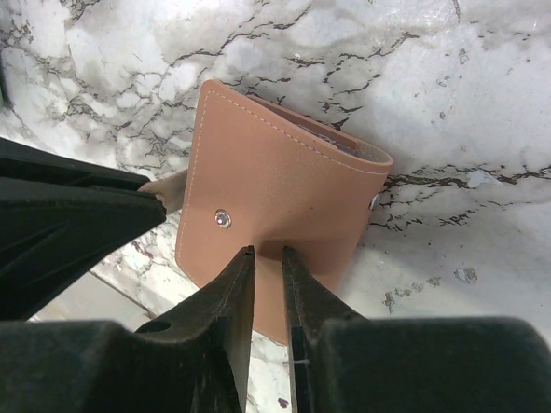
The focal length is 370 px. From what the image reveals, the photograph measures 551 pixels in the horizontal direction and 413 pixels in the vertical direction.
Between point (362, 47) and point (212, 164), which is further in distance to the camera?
point (212, 164)

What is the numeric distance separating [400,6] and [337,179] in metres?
0.059

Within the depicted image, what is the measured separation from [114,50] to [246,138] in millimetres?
129

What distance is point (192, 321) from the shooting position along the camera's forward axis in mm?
77

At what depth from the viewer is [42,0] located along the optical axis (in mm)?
237

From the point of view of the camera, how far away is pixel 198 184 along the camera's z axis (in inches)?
6.31

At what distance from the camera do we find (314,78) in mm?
142

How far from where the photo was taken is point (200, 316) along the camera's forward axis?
0.080 meters

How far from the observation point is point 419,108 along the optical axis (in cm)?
12.3

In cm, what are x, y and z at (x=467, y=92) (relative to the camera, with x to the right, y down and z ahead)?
(6.0, -3.6, 11.3)

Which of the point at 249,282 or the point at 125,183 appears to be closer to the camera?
the point at 249,282

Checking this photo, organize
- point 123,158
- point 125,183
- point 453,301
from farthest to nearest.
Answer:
point 123,158 > point 125,183 > point 453,301

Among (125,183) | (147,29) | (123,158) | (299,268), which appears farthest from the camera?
(123,158)

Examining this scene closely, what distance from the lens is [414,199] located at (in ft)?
0.442

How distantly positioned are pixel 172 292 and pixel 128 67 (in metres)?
0.153

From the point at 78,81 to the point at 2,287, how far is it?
16.2 cm

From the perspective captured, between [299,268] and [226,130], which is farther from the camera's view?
[226,130]

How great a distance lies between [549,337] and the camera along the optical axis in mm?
122

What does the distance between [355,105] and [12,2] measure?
0.887 ft

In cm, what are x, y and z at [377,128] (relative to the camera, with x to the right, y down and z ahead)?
(3.8, -2.9, 13.4)

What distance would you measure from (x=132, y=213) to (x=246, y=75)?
77mm

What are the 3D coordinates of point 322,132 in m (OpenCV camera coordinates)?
(0.018, -0.029, 0.142)

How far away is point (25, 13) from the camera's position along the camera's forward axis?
0.836 ft
